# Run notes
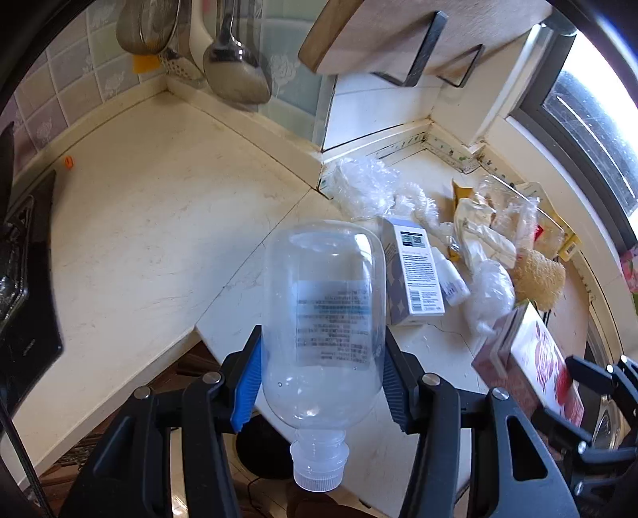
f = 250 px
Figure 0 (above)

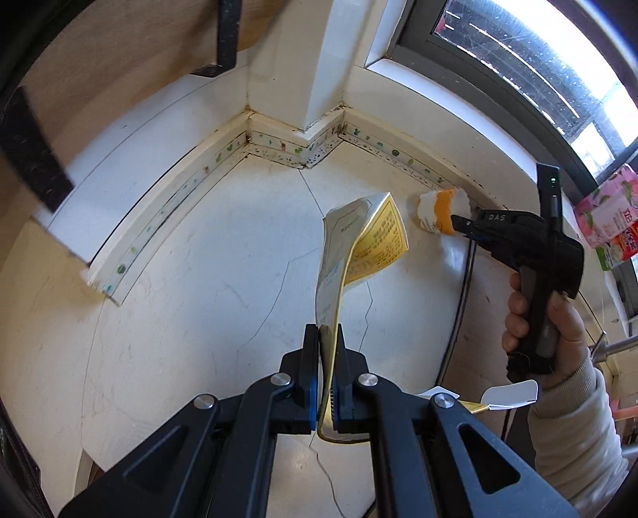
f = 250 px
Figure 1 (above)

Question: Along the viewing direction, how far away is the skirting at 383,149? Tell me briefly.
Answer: 31.6 cm or so.

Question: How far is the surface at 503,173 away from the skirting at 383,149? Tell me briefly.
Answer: Just about 18.0 cm.

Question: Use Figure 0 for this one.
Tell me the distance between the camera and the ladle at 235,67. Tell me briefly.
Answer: Maybe 18.7 cm.

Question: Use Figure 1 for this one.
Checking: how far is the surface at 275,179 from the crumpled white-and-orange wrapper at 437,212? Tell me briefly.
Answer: Best guess: 19.0 cm.

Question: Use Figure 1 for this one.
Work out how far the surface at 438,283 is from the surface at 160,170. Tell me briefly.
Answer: approx 31.7 cm

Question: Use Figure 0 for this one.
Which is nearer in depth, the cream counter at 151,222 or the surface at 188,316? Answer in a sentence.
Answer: The surface at 188,316 sits closer.

